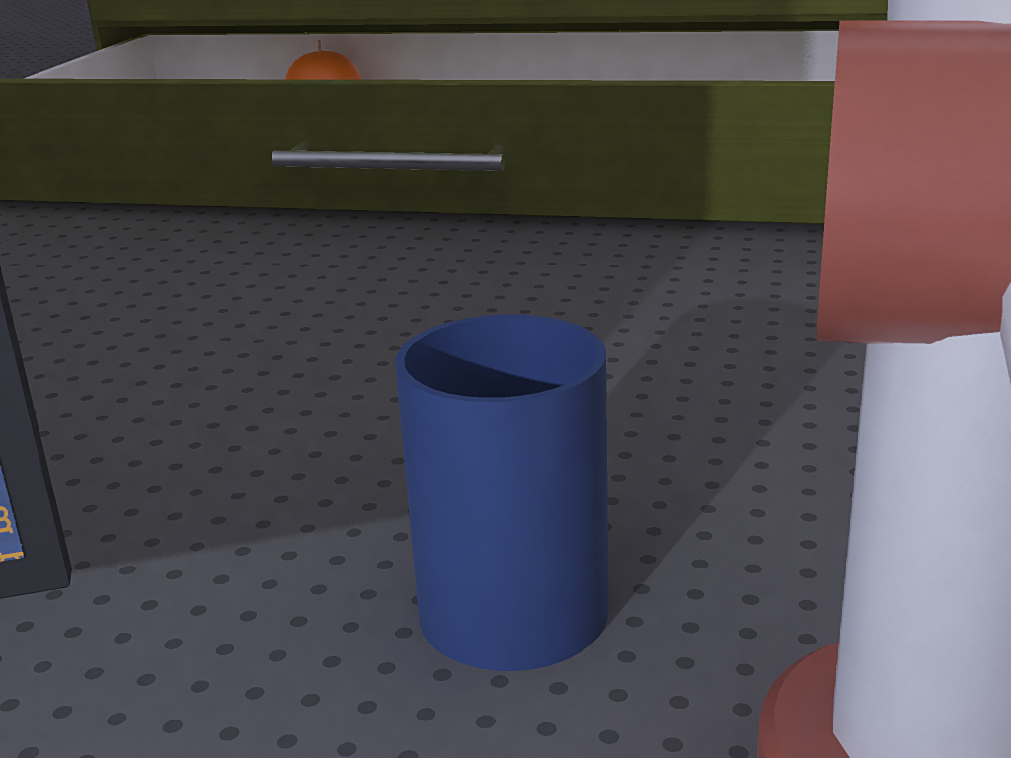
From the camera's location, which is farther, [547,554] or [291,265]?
[291,265]

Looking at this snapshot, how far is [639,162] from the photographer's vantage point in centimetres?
81.6

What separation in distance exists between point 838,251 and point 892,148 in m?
0.02

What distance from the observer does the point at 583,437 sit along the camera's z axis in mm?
391

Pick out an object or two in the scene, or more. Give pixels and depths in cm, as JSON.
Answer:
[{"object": "mug", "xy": [506, 488], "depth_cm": 38.6}]

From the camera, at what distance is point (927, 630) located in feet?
0.95

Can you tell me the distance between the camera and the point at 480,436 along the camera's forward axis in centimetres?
37.8

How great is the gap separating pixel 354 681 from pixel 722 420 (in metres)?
0.24

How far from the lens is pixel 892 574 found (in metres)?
0.29

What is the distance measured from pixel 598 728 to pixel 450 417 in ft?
0.36

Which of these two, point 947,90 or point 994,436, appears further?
point 994,436

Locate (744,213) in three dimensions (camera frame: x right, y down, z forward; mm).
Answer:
(161, -111, 814)

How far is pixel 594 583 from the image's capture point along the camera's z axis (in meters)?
0.42

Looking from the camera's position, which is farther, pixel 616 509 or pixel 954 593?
pixel 616 509

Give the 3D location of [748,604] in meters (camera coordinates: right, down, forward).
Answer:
(0.089, 0.083, 0.445)

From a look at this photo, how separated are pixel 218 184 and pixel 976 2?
27.80 inches

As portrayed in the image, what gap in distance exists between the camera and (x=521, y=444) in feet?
1.25

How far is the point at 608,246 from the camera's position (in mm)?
806
